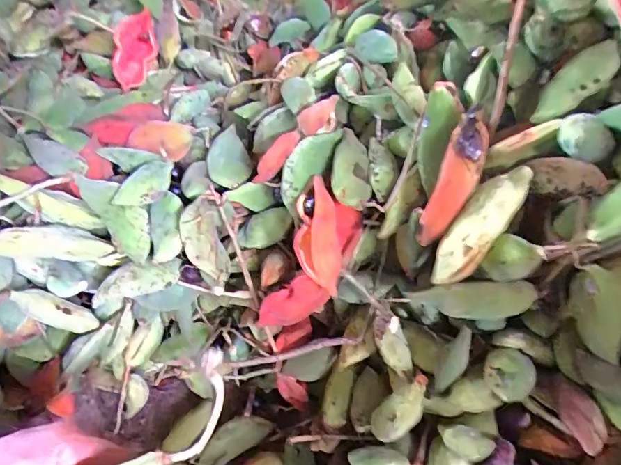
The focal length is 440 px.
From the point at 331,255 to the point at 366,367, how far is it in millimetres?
125

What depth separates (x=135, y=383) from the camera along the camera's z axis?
0.501 metres

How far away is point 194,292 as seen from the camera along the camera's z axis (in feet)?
1.529

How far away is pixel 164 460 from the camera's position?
278 mm

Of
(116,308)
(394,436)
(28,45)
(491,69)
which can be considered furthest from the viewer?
(28,45)

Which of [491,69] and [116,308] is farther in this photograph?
[116,308]

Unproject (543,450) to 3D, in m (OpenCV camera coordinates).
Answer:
(0.195, 0.182, 0.364)

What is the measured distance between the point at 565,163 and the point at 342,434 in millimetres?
306

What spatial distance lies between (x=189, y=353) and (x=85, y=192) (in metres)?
0.210

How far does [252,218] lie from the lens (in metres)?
0.489

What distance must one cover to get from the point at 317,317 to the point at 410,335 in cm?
10.8

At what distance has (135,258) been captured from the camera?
431mm

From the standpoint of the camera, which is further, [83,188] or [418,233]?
[83,188]

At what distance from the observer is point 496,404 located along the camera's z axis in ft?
1.187

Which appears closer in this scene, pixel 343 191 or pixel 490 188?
pixel 490 188

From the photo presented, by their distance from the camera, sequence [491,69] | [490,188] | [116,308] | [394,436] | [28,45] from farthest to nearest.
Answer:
[28,45] → [116,308] → [491,69] → [394,436] → [490,188]

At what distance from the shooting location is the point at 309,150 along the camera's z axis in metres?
0.434

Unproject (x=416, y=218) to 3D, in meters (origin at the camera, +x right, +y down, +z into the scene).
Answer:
(0.089, -0.012, 0.364)

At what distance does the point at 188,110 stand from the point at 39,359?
0.341 m

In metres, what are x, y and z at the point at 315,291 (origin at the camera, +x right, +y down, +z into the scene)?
(0.005, 0.054, 0.400)

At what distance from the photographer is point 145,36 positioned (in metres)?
0.579

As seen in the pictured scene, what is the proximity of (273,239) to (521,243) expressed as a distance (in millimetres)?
254

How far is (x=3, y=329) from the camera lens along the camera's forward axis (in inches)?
17.25
